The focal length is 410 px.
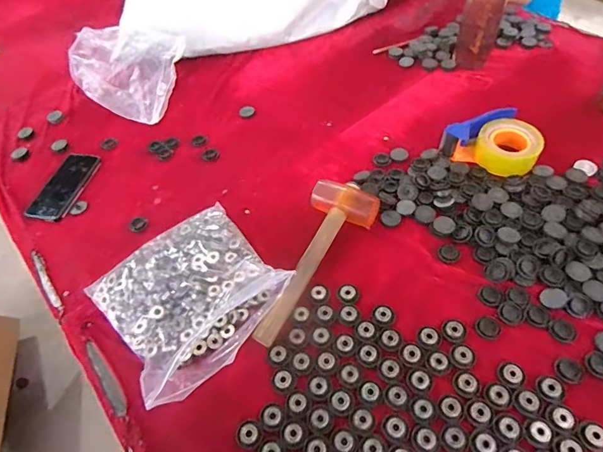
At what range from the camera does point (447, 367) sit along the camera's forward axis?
0.534 metres

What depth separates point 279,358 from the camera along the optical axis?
1.846ft

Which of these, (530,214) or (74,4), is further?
(74,4)

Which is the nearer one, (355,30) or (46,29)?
(355,30)

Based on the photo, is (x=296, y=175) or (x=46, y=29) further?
(x=46, y=29)

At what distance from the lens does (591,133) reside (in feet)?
2.560

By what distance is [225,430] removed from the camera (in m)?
0.513

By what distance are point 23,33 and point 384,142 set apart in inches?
45.82

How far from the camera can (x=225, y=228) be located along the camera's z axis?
2.237ft

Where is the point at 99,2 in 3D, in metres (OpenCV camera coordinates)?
(-0.636, -0.704, 1.289)

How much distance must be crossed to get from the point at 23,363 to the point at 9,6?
118.0cm

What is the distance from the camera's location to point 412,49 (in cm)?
98.1

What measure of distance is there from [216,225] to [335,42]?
2.031 ft

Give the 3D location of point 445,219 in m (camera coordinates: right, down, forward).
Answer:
(0.235, -0.011, 0.663)

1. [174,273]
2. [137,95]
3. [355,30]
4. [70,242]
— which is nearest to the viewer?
[174,273]

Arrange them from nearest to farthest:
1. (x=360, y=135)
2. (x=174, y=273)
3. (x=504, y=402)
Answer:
(x=504, y=402), (x=174, y=273), (x=360, y=135)

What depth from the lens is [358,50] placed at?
1.001m

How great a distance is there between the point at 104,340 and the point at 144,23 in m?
0.779

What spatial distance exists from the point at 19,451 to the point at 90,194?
3.183 feet

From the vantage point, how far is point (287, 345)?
572 millimetres

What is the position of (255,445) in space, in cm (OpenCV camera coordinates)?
(-5.6, 27.0, 50.2)

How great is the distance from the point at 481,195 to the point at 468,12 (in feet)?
1.421

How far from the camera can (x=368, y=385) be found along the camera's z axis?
531 millimetres
